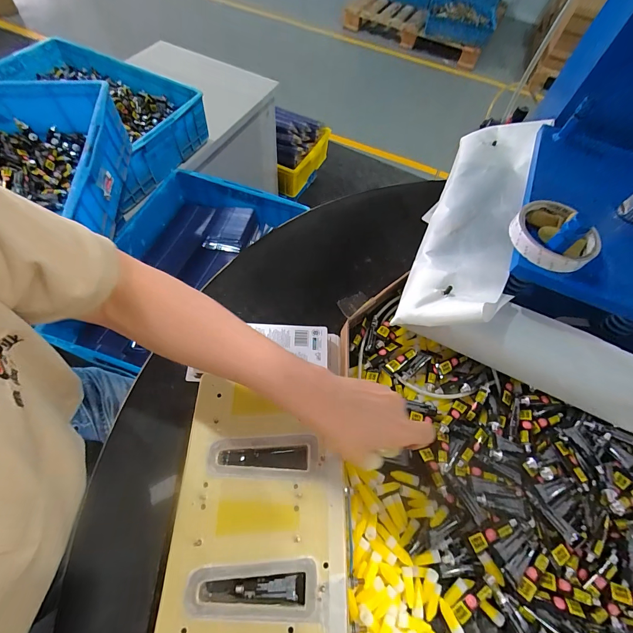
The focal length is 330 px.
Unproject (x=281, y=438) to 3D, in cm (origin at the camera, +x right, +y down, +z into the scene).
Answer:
(-3.8, 13.3, 35.8)

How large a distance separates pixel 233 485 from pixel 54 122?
77.4cm

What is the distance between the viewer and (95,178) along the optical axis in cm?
52.7

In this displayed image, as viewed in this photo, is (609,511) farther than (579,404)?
No

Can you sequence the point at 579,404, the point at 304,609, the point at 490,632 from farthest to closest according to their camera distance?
the point at 579,404 > the point at 490,632 > the point at 304,609

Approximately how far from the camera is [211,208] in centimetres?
87.5

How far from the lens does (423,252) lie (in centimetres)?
47.1

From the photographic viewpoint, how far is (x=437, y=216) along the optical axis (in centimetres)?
51.6

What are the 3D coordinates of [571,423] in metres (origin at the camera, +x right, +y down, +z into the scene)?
(0.328, 0.137, 0.422)

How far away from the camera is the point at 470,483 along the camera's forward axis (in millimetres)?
376

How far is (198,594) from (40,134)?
2.755ft

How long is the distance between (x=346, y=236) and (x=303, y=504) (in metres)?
0.389

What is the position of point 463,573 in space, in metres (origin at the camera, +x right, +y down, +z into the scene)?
(0.152, 0.265, 0.339)

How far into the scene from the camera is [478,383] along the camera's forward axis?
0.435 m

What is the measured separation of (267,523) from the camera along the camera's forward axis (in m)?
0.321

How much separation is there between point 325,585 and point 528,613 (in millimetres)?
205

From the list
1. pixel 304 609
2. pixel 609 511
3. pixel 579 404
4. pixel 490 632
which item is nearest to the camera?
pixel 304 609

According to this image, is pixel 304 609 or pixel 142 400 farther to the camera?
pixel 142 400

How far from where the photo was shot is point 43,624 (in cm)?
33.4

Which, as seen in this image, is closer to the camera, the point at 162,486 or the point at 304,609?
the point at 304,609

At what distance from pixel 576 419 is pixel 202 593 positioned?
0.469m

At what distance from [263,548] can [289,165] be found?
1.506m

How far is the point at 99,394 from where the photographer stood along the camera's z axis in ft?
1.493
